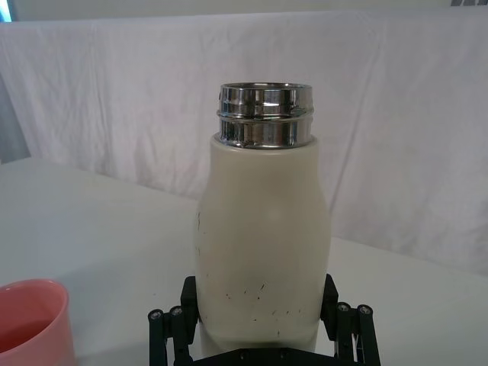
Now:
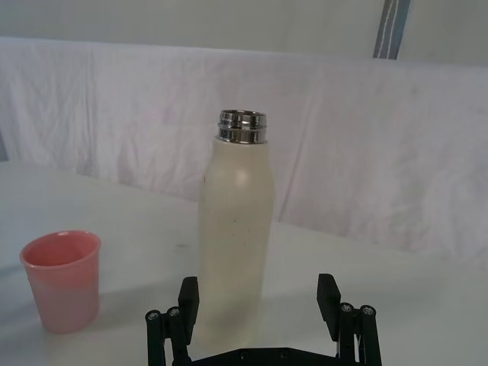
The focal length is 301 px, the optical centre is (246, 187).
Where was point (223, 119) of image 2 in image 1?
[225, 101]
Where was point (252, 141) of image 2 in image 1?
[286, 143]
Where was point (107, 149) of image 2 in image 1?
[122, 142]
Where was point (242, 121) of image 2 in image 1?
[263, 103]
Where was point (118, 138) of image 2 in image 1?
[133, 130]
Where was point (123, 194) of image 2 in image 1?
[136, 196]
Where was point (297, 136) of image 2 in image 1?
[347, 123]
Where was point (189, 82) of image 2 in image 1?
[209, 59]
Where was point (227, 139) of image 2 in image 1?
[236, 143]
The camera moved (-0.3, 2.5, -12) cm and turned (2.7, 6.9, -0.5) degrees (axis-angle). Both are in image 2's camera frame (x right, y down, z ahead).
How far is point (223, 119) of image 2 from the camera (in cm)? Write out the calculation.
In image 1: (225, 101)
Lens distortion: small
Corrected for the turn = (225, 101) rotated by (-2.7, -6.9, 0.5) degrees = (189, 115)
Disparity in x = 189 - 223 = -34 px
Pixels from centre = 189 - 246 = -57 px
Depth = (focal length · move right - pixels from centre · move ahead) / disparity = (301 · (-0.3) - (-57) · (-12)) / (-34) = (-90.3 - 684) / (-34) = -774.3 / (-34) = 22.8 cm
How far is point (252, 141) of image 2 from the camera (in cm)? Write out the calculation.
In image 1: (286, 143)
Lens distortion: small
Corrected for the turn = (286, 143) rotated by (-2.7, -6.9, 0.5) degrees = (250, 158)
Disparity in y = 158 - 141 = 17 px
Pixels from centre = 158 - 187 = -29 px
Depth = (focal length · move down - pixels from centre · move ahead) / disparity = (301 · 2.5 - (-29) · (-12)) / 17 = (752.5 - 348) / 17 = 404.5 / 17 = 23.8 cm
